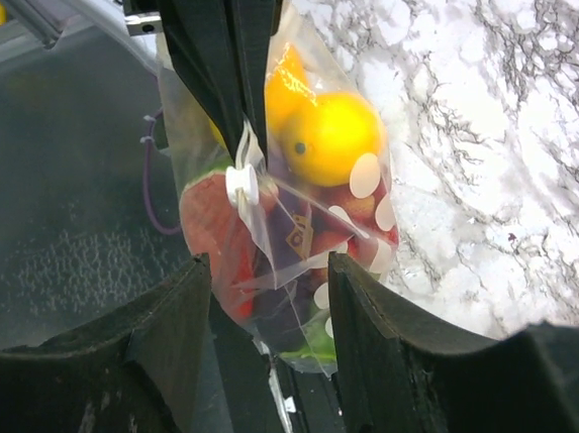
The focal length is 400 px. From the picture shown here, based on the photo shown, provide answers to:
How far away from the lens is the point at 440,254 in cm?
45.5

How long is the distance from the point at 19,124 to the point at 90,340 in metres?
0.70

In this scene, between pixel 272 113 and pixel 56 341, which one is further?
pixel 272 113

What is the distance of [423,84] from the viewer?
0.52 meters

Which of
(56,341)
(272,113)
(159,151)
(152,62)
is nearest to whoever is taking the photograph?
(56,341)

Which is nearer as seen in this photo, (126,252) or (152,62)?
(152,62)

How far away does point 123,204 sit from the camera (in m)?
0.55

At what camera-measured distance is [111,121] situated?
23.26 inches

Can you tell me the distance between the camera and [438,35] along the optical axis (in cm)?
53.6

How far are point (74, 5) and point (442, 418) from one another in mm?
496

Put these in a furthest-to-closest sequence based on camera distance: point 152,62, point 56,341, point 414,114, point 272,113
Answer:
point 414,114
point 152,62
point 272,113
point 56,341

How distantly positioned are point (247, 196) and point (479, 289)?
1.181 ft

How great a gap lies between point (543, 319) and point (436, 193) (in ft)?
0.57

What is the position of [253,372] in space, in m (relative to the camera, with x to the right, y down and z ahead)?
(-0.042, 0.179, 0.455)

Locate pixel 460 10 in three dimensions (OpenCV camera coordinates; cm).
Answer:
(23.6, -28.5, 54.0)

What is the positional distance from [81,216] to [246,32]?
490mm

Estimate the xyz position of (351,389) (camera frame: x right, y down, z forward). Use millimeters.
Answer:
(16, 46, 105)

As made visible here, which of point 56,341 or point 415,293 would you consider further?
point 415,293

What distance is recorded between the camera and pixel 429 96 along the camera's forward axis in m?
0.51

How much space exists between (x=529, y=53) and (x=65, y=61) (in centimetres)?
70.0

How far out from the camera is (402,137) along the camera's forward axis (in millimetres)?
503

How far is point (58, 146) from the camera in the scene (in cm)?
59.8

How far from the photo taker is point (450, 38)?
531 millimetres
